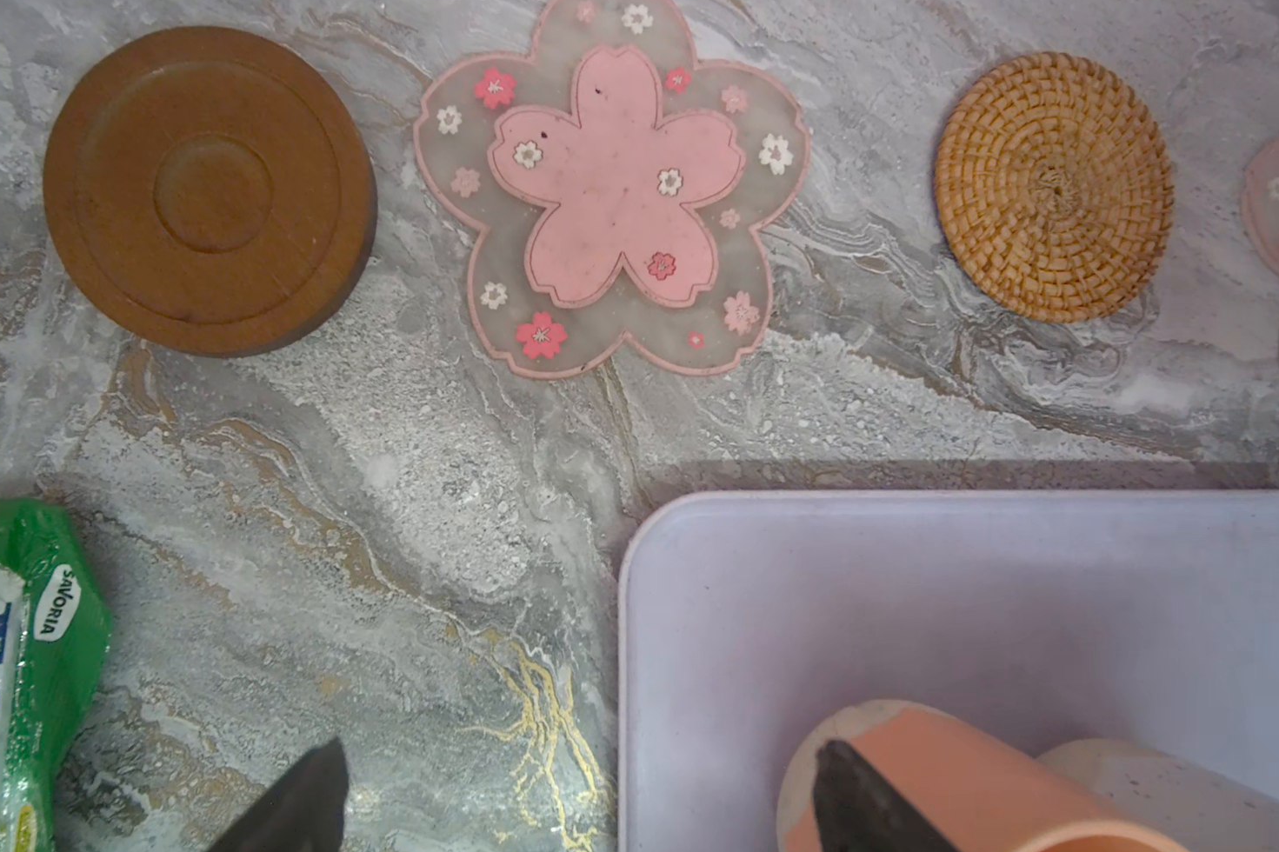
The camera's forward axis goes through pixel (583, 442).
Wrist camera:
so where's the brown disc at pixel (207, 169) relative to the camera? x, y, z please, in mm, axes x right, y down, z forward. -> [-134, -91, 210]
